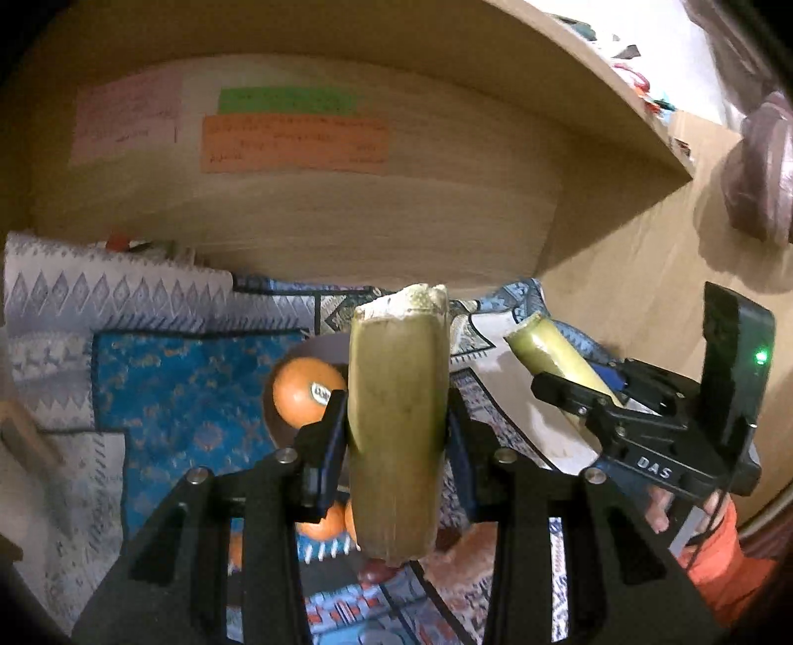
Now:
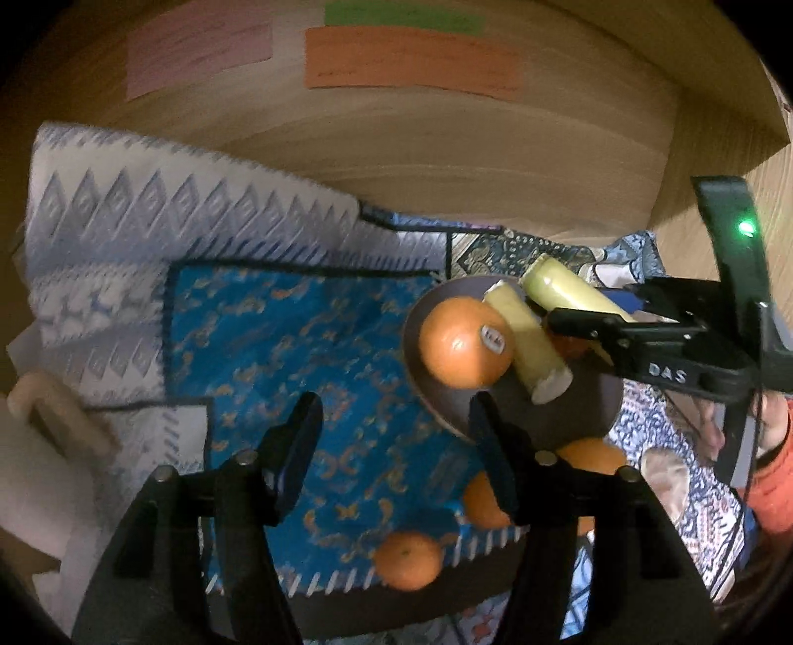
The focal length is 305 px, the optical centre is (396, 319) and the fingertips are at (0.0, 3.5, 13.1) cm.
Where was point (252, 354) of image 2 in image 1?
[154, 396]
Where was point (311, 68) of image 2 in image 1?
[205, 154]
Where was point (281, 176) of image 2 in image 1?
[166, 266]
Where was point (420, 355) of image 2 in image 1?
[274, 403]
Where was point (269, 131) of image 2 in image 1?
[172, 207]
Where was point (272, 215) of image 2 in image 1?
[160, 298]
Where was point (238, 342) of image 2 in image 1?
[144, 387]
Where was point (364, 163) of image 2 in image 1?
[249, 233]
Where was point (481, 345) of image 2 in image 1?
[312, 398]
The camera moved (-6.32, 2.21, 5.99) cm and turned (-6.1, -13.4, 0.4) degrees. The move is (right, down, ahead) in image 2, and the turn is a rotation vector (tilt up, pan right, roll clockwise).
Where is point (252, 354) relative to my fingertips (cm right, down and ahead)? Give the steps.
In image 1: (154, 396)
Lens distortion: too large to triangulate
Estimated depth ≈ 20.3 cm
Right of the camera ≈ -10.5 cm
Down from the camera ≈ 2.5 cm
From the fingertips = (right, down, depth) - fingertips = (-10.5, 2.5, 20.3) - (0.0, 3.5, 13.1) = (-10.5, -1.0, 7.2) cm
Between the fingers? no
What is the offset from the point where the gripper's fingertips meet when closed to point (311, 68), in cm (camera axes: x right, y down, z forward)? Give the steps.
In image 1: (205, 154)
Lens distortion: too large to triangulate
Estimated depth ≈ 18.2 cm
Right of the camera ≈ -7.1 cm
Down from the camera ≈ -20.9 cm
From the fingertips = (right, down, depth) - fingertips = (-7.1, -20.9, 18.2) - (0.0, 3.5, 13.1) = (-7.1, -24.4, 5.1) cm
Between the fingers? no
